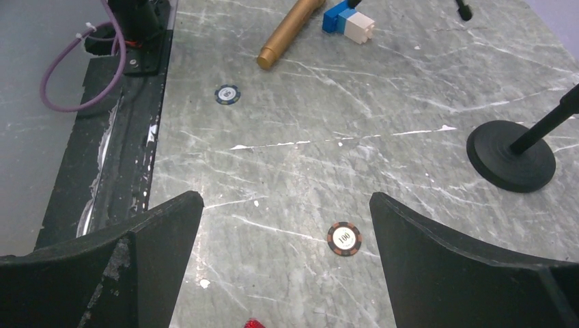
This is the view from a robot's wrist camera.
<question>From the wrist camera, does the round-base stand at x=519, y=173 show up left or right of the gripper?</question>
<answer>Right.</answer>
<question>Determine the left-right offset of the poker chip at x=344, y=236 from the fingertips.</question>
<answer>Right: 6 cm.</answer>
<question>how much further does the gripper need to advance to be level with the round-base stand</question>
<answer>Approx. 15 cm.</answer>
<question>how far ahead of the gripper tips is the poker chip at x=344, y=236 along its axis</question>
<answer>Approx. 8 cm.</answer>
